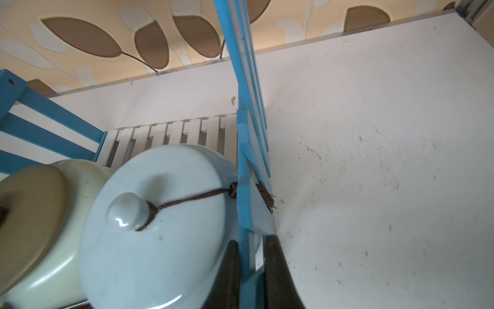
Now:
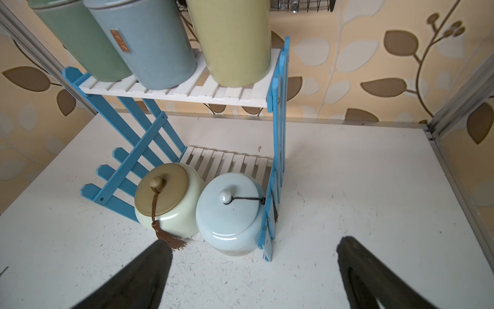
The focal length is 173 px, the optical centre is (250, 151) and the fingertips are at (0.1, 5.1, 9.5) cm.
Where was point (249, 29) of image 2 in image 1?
out of view
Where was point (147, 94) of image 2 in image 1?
out of view
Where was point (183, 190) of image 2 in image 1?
[57, 218]
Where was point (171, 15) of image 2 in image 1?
out of view
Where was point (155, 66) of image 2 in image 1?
out of view
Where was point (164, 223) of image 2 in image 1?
[30, 301]
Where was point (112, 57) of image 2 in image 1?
out of view
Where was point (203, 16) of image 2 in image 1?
out of view
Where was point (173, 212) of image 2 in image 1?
[42, 271]
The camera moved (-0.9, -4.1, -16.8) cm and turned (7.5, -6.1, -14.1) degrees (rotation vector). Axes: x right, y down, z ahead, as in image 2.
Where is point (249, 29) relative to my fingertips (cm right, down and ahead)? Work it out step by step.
Same point in image 1: out of view, so can't triangulate
Depth ≈ 16.4 cm
Right of the camera ≈ -0.2 cm
Down from the camera ≈ -10.7 cm
From the fingertips = (right, down, depth) - fingertips = (-0.2, -10.7, 16.4) - (0.1, 5.1, 9.5) = (-0.3, -15.8, 6.9) cm
Between the fingers? no
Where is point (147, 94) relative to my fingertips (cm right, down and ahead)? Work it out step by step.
Same point in image 1: out of view, so can't triangulate
Depth ≈ 22.2 cm
Right of the camera ≈ -13.3 cm
Down from the camera ≈ -6.7 cm
From the fingertips = (right, down, depth) - fingertips = (-13.3, -6.7, 22.2) - (0.1, 5.1, 9.5) = (-13.4, -11.8, 12.7) cm
Between the fingers? no
